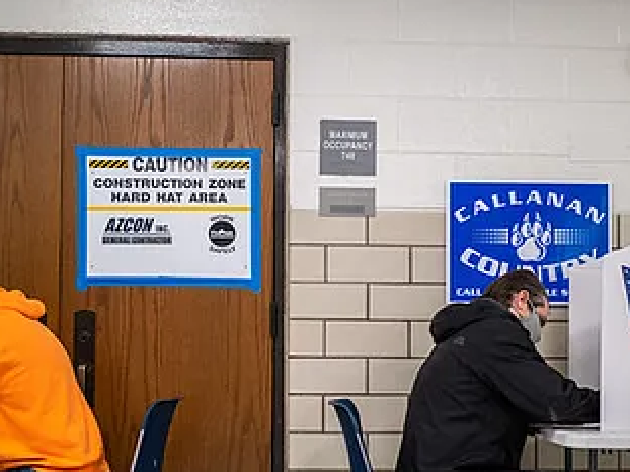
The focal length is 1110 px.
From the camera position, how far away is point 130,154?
4051 mm

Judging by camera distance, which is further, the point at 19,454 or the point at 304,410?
the point at 304,410

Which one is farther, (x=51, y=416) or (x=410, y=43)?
(x=410, y=43)

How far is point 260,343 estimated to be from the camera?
3.99 m

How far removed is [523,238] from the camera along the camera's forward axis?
400 centimetres

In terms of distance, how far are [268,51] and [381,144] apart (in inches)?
20.8

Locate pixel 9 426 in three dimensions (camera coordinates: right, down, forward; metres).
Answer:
(-0.90, 0.56, 3.30)

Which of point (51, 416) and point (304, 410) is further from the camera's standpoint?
point (304, 410)

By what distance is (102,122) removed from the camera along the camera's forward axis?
160 inches

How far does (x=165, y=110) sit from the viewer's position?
407cm

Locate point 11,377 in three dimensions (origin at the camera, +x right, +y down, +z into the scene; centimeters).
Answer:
(-89, 42, 330)

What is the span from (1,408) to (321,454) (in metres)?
1.17

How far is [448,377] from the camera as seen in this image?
3275 mm

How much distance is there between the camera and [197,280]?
3.99 m

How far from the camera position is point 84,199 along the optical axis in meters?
4.03

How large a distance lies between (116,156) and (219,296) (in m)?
0.62

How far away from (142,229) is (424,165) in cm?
104

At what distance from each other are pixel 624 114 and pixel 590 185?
300 millimetres

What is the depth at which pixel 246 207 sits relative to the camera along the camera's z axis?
4.03 m

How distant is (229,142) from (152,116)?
289 mm

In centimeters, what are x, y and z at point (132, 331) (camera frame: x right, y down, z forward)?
(-65, 34, 398)
